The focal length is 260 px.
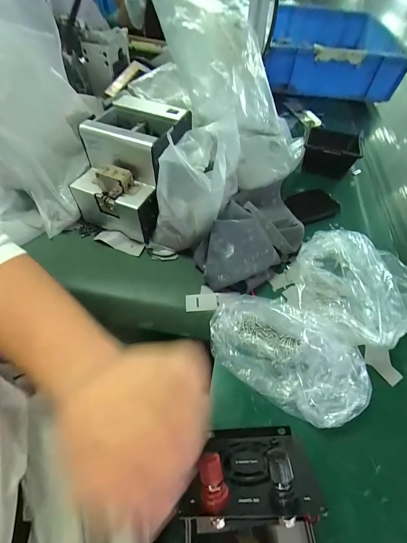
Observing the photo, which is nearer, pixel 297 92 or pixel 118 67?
pixel 118 67

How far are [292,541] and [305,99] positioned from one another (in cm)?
98.5

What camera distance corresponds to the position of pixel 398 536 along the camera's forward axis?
0.247 m

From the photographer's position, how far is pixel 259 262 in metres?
0.380

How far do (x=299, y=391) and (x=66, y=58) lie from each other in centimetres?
68.1

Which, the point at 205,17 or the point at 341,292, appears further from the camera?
the point at 205,17

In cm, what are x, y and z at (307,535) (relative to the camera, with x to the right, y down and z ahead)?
(8.0, 20.4, 20.0)

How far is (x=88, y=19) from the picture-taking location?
0.487 m

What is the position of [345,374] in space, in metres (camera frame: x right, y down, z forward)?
(0.165, 0.119, 0.300)

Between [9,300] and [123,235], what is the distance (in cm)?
21.3

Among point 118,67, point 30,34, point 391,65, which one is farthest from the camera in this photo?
point 391,65

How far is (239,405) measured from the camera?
1.020 feet

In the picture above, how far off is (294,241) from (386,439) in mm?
284

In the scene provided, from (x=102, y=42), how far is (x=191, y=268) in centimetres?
46.1

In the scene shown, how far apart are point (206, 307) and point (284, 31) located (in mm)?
1325

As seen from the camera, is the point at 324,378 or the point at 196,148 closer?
the point at 324,378

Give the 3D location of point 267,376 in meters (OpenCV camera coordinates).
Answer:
(0.080, 0.131, 0.325)

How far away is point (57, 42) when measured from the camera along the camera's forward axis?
385 millimetres

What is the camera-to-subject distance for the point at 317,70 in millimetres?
764

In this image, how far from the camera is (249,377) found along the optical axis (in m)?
0.319

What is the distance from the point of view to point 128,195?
0.389 m

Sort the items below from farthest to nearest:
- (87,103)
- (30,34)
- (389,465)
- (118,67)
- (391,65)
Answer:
(391,65), (118,67), (87,103), (30,34), (389,465)

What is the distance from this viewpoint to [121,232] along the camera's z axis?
0.438 meters
